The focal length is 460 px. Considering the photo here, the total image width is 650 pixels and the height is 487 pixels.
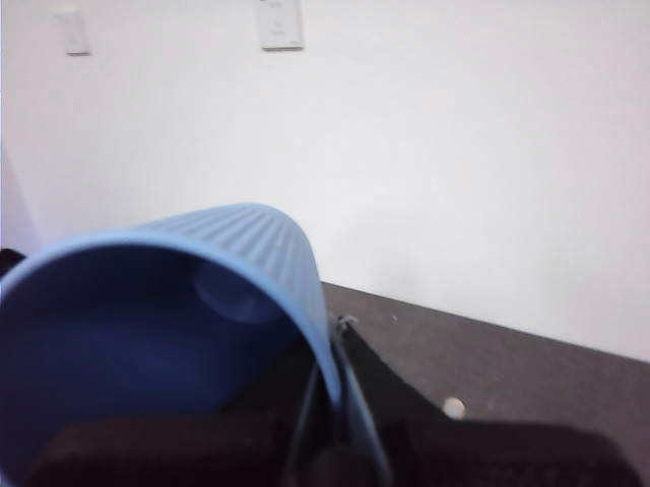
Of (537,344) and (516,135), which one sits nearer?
(516,135)

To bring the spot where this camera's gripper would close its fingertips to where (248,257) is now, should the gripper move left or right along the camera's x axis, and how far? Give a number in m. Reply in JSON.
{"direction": "left", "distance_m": 0.020}

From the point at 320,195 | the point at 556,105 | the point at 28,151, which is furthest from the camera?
the point at 28,151

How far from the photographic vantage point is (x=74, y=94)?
3.449ft

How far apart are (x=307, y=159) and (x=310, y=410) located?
794 mm

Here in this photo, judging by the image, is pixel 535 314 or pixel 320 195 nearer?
pixel 535 314

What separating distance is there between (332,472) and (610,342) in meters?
0.828

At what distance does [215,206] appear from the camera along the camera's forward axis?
1033mm

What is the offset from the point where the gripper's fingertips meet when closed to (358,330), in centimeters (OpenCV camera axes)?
(4.6, 13.9, 71.9)

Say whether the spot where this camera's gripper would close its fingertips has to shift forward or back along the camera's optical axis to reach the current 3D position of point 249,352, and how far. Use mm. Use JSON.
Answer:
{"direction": "forward", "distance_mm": 65}

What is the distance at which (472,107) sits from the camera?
2.261ft

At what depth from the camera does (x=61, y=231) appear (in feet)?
4.562

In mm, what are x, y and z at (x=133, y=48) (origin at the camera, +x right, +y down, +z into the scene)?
(-397, -387, 916)

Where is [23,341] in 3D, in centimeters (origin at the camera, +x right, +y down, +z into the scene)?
(-8.1, 2.6, 12.0)

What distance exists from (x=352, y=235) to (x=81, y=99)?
702mm

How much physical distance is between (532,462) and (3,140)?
62.39 inches

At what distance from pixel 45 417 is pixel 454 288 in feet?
2.581

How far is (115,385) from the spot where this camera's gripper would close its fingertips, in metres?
0.074

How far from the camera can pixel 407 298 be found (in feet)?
3.013

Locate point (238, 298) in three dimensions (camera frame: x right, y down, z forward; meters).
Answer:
(-0.043, 0.026, 0.209)

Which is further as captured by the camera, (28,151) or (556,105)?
(28,151)

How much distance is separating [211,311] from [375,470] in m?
0.142

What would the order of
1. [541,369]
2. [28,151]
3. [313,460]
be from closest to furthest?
[313,460] → [541,369] → [28,151]

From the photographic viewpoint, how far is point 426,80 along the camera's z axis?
702 millimetres

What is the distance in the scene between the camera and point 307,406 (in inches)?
3.45

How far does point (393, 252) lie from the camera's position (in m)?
0.874

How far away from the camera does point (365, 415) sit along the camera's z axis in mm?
83
